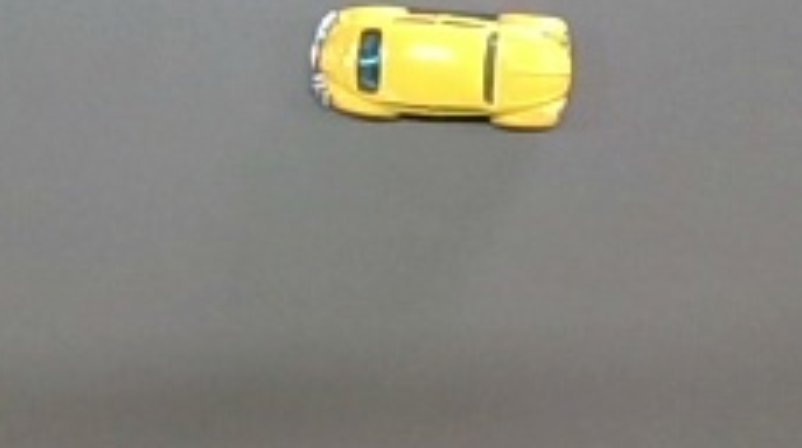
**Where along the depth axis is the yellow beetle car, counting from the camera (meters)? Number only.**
0.559

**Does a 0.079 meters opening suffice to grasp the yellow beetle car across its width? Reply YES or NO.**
YES

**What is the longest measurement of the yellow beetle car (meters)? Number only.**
0.107

